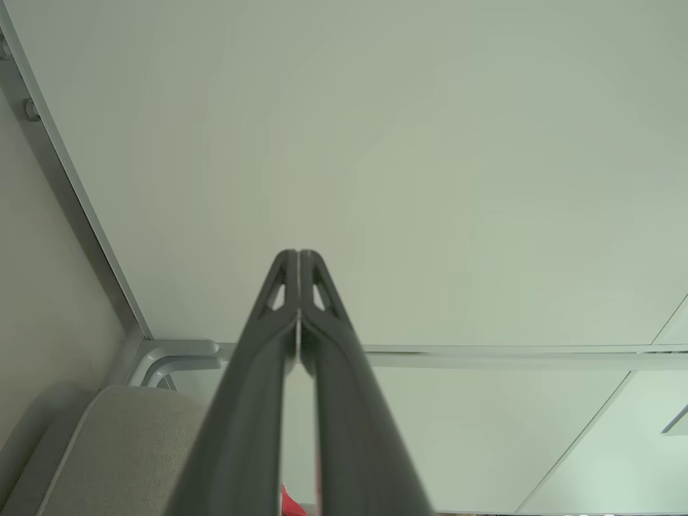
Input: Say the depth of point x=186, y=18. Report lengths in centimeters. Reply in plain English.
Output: Point x=186, y=18 has a depth from the camera of 44.4 cm.
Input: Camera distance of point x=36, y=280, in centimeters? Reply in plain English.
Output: Point x=36, y=280 has a depth from the camera of 57.5 cm.
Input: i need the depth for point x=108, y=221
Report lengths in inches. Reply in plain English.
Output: The estimated depth of point x=108, y=221 from the camera is 25.0 in.
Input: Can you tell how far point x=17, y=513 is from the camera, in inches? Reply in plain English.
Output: Point x=17, y=513 sits 18.6 in from the camera.
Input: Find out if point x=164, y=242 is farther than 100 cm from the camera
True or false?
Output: false
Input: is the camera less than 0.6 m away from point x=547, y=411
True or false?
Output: false
